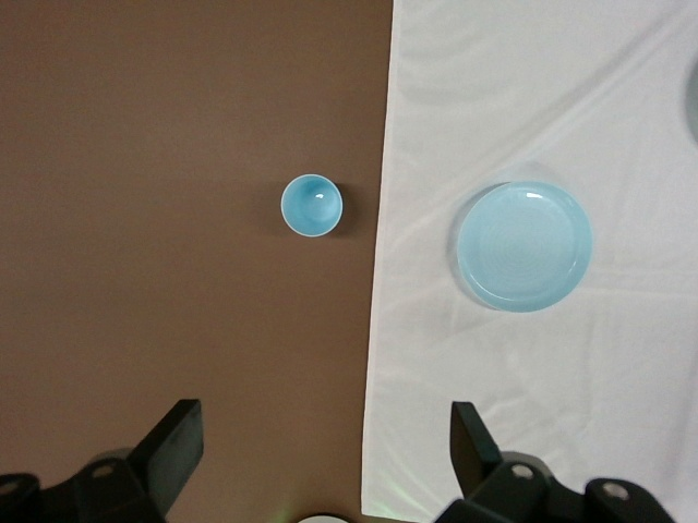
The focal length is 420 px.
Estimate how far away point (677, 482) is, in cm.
65.1
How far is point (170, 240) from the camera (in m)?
0.62
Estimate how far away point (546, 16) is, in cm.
54.7
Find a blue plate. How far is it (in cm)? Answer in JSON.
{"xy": [524, 246], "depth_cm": 59.5}
